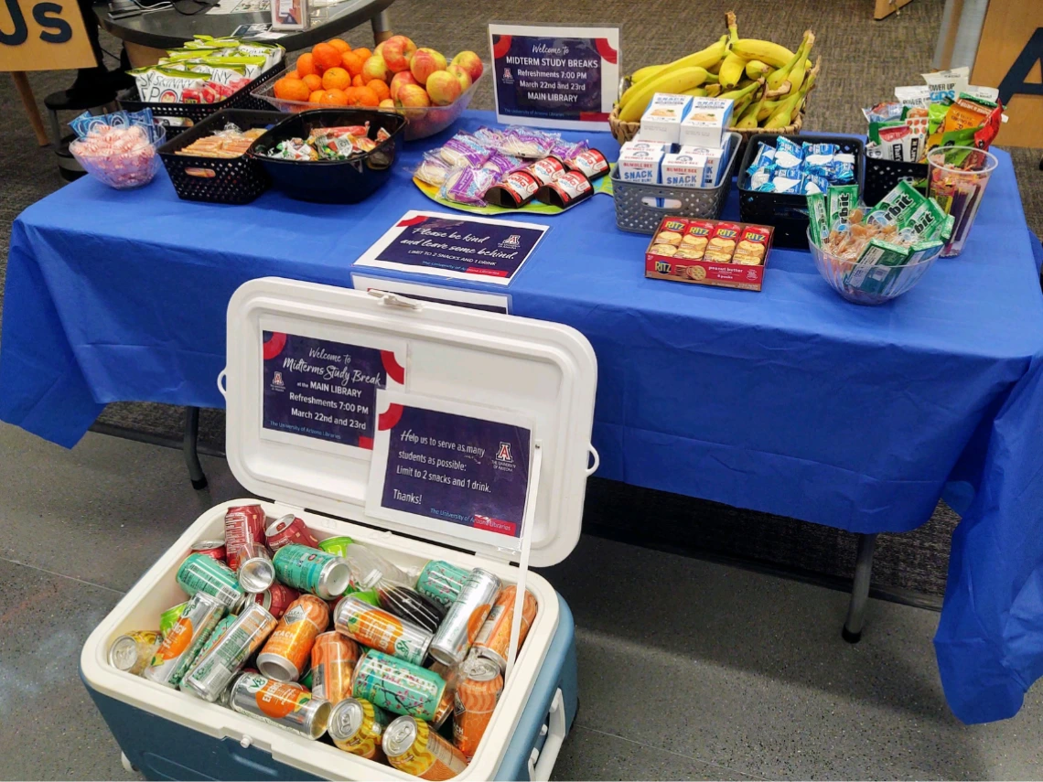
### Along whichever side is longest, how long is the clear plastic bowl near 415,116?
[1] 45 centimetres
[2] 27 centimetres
[1] 45 centimetres

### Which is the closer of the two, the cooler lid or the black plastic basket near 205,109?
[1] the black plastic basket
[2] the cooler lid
[2] the cooler lid

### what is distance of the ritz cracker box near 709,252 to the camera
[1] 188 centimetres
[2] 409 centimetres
[1] 188 centimetres

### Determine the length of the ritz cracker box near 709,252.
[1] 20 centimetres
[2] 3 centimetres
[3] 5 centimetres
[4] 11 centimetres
[1] 20 centimetres

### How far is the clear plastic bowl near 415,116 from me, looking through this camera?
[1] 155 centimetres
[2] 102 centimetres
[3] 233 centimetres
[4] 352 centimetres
[3] 233 centimetres

